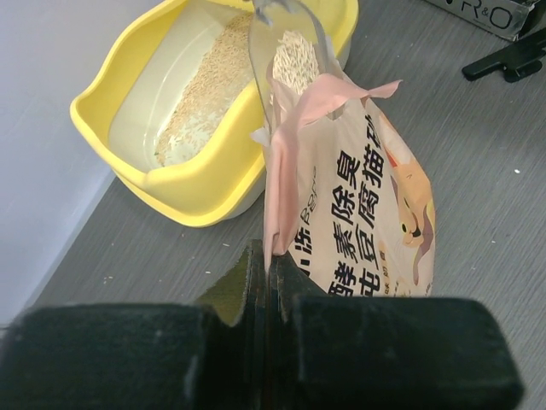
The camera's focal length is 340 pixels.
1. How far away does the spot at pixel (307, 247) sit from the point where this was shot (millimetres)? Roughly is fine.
176 millimetres.
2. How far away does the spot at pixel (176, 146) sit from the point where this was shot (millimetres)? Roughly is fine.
541 millimetres.
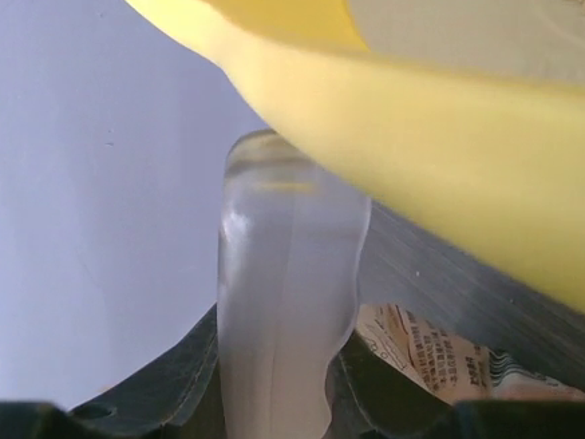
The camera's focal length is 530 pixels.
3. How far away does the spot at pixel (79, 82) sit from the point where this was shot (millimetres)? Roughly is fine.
549 millimetres.
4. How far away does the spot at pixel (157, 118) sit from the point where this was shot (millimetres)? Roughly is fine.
588 millimetres.
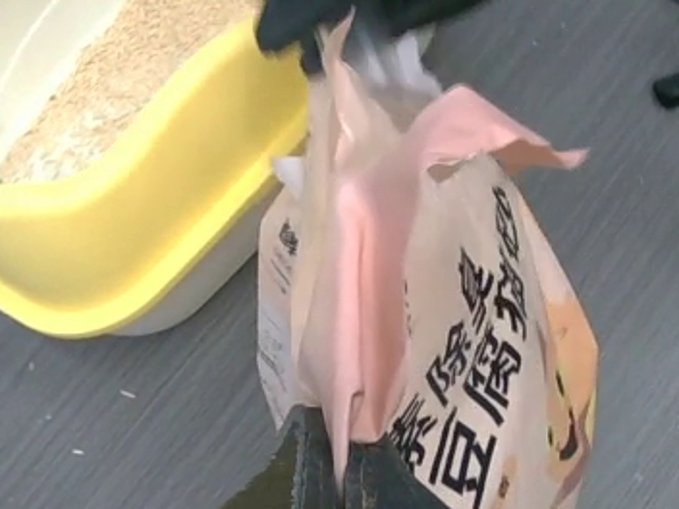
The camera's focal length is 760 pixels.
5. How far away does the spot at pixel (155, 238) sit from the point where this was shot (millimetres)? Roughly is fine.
392 millimetres.
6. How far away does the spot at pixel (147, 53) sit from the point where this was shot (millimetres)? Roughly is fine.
580 millimetres.
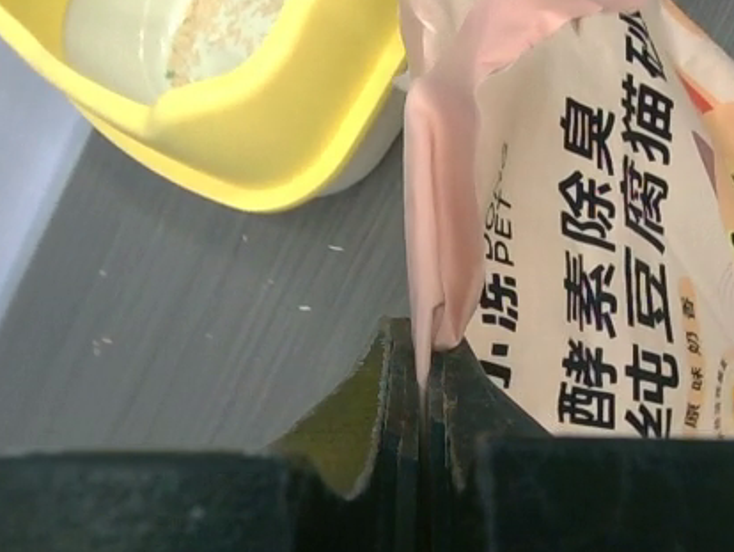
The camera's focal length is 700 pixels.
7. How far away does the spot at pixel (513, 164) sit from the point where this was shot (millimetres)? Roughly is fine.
176 millimetres.
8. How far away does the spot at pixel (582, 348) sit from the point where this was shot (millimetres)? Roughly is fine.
187 millimetres.
